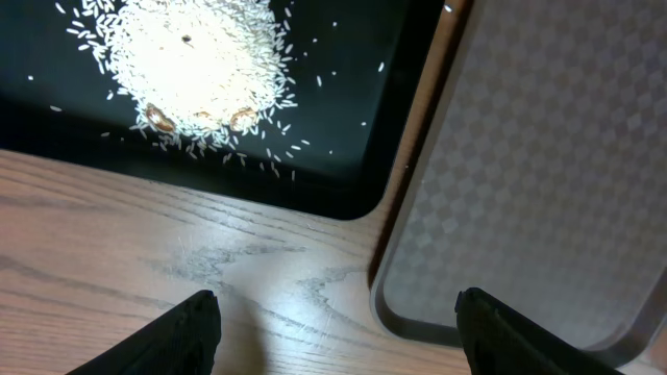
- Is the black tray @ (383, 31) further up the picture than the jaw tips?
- Yes.
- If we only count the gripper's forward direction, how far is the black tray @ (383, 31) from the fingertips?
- Something like 185 millimetres.
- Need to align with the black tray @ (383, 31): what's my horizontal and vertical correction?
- 32 millimetres right and 67 millimetres up.
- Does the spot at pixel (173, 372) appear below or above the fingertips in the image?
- In the image, the spot at pixel (173, 372) is below the fingertips.
